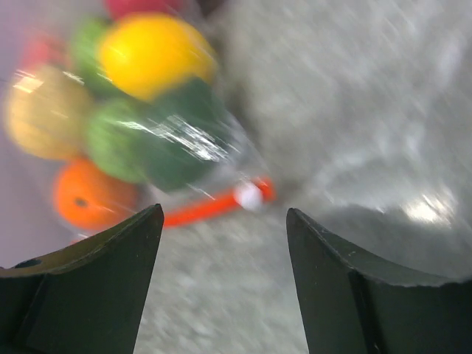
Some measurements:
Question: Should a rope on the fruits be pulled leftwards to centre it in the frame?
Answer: no

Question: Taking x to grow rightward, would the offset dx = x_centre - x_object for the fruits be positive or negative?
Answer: positive

